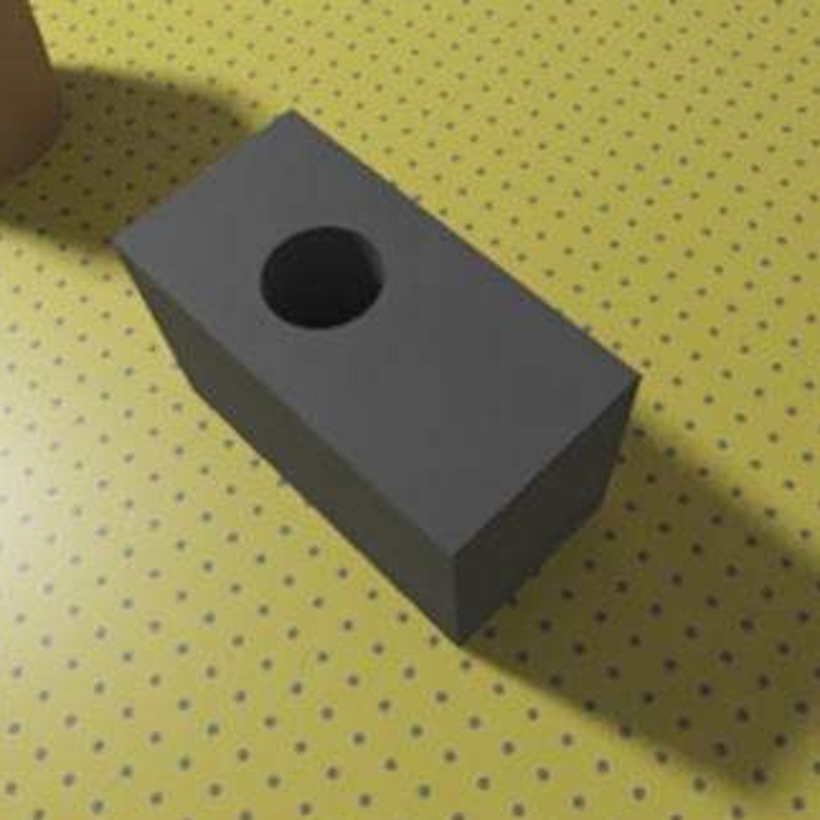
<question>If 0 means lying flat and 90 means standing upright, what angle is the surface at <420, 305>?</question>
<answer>About 0°</answer>
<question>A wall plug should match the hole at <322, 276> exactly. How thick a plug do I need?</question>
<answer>About 1 inch</answer>
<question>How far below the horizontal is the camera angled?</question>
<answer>About 62°</answer>
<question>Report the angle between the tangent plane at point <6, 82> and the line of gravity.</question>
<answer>About 4°</answer>
